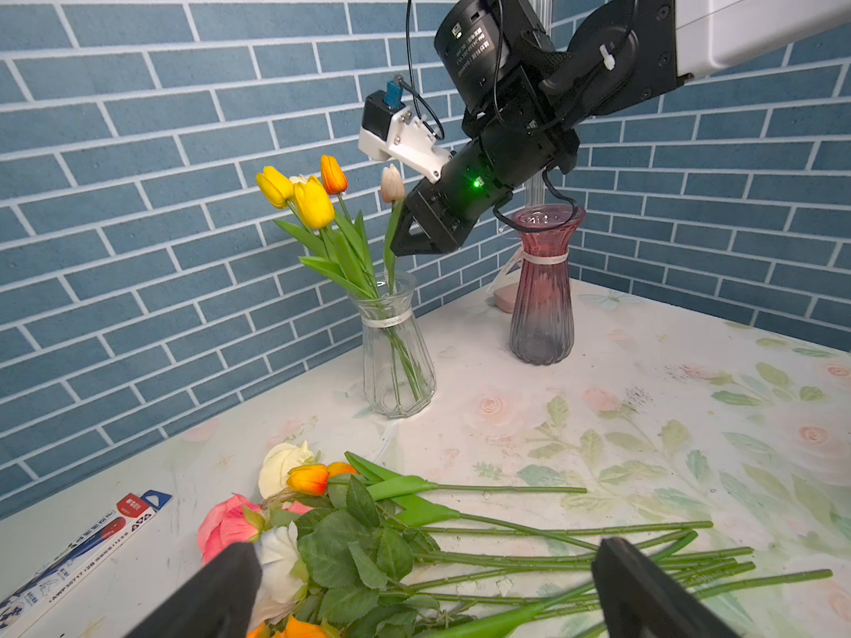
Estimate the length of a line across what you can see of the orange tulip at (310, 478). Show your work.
Actual span ≈ 4.2 cm
Opposite edges: (288, 475), (327, 481)
Span in the image = √((327 - 288)² + (481 - 475)²) = 39 px
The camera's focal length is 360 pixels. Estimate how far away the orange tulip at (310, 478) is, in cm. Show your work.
Depth = focal length · actual span / span in the image = 360 · 4.2 / 39 = 38.8 cm
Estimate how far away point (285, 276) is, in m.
0.605
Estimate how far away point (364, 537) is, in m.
0.328
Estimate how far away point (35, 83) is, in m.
0.378
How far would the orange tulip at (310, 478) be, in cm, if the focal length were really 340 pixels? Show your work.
Depth = focal length · actual span / span in the image = 340 · 4.2 / 39 = 36.6 cm
